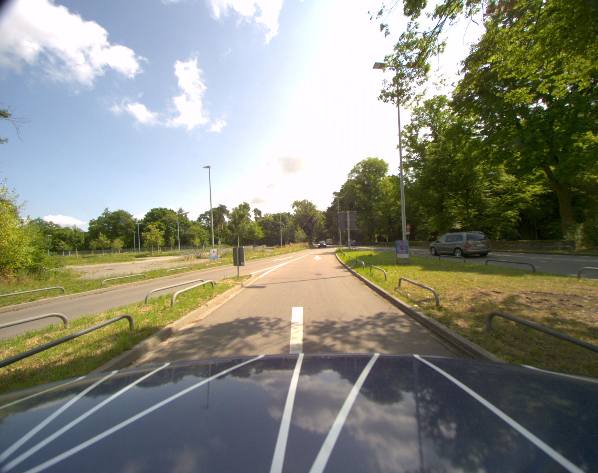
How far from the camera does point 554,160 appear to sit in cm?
1854

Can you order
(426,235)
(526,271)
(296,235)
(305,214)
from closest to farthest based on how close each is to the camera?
1. (526,271)
2. (426,235)
3. (296,235)
4. (305,214)

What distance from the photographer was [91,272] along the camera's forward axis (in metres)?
16.2

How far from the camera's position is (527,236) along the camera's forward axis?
32.7m

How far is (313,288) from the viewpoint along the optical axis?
25.5 feet

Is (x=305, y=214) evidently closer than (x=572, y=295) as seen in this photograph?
No

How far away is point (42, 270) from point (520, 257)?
2750 centimetres

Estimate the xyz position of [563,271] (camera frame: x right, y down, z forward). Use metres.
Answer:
(10.40, 1.39, 8.60)

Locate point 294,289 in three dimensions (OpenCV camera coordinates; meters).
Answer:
(-0.13, 1.84, 7.77)

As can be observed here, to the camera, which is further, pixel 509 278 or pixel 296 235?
pixel 296 235

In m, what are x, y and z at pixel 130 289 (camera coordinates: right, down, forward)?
(-7.26, 2.28, 9.65)

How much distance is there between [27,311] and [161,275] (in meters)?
5.56

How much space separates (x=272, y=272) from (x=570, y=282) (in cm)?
1108

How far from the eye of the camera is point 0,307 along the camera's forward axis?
6.86 m

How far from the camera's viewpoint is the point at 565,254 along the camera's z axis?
14121 millimetres

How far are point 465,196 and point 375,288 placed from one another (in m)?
23.9

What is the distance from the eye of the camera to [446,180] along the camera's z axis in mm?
24800

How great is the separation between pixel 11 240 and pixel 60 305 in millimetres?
6914

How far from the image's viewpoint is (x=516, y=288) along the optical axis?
5683mm

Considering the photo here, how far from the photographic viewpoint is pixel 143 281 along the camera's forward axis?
10867mm

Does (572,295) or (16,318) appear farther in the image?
(16,318)

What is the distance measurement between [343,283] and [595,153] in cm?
1983

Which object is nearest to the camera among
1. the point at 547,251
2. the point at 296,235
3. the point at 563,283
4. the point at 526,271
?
the point at 563,283
